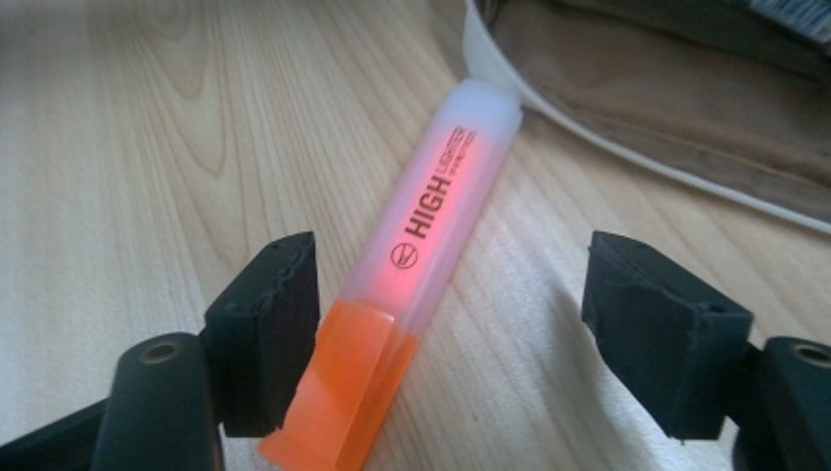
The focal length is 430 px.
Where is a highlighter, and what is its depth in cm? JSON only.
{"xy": [373, 328], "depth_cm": 10.4}
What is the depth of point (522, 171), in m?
0.134
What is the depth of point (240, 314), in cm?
6.3
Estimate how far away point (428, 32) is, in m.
0.165
